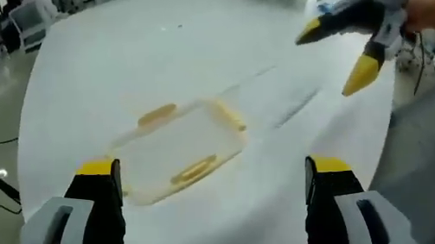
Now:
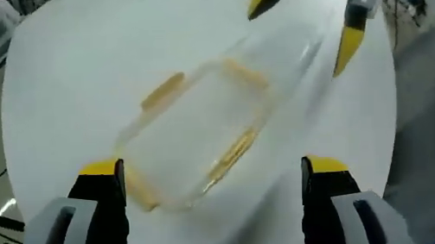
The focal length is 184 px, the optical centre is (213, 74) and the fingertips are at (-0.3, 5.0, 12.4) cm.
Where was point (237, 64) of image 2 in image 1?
[224, 106]
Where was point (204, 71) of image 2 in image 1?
[195, 106]
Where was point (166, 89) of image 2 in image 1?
[157, 115]
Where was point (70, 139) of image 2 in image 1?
[77, 134]
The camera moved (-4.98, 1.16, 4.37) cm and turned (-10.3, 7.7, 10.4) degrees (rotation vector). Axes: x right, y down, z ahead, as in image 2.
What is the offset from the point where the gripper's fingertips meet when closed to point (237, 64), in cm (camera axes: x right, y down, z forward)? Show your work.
Match in image 1: (224, 106)
Lens distortion: small
With the camera's turn undone = (224, 106) rotated by (10.3, -7.7, -10.4) degrees = (202, 72)
Parallax in x = 202 − 237 = -35 px
Pixels from centre = 202 − 213 = -11 px
Depth = (focal length × move right − pixels from centre × move ahead) ÷ parallax = (184 × (-4.98) − (-11) × 4.37) ÷ (-35) = (-916.32 − (-48.07)) ÷ (-35) = -868.25 ÷ (-35) = 24.8 cm
Right of the camera = (x − centre x) × depth ÷ focal length = (237 − 213) × 24.8 ÷ 184 = 3.2 cm
Down from the camera = (y − centre y) × depth ÷ focal length = (64 − 74) × 24.8 ÷ 184 = -1.3 cm
Offset = (right, down, depth) − fingertips = (3.2, -1.3, 24.8) − (-0.3, 5.0, 12.4) = (3.5, -6.3, 12.4) cm
Between the fingers? no
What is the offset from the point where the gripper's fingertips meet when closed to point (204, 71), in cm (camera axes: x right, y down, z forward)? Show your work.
Match in image 1: (195, 106)
Lens distortion: small
With the camera's turn undone = (195, 106) rotated by (10.3, -7.7, -10.4) degrees = (173, 78)
Parallax in x = 173 − 204 = -31 px
Pixels from centre = 173 − 213 = -40 px
Depth = (focal length × move right − pixels from centre × move ahead) ÷ parallax = (184 × (-4.98) − (-40) × 4.37) ÷ (-31) = (-916.32 − (-174.8)) ÷ (-31) = -741.52 ÷ (-31) = 23.9 cm
Right of the camera = (x − centre x) × depth ÷ focal length = (204 − 213) × 23.9 ÷ 184 = -1.2 cm
Down from the camera = (y − centre y) × depth ÷ focal length = (71 − 74) × 23.9 ÷ 184 = -0.4 cm
Offset = (right, down, depth) − fingertips = (-1.2, -0.4, 23.9) − (-0.3, 5.0, 12.4) = (-0.9, -5.4, 11.5) cm
Between the fingers? no
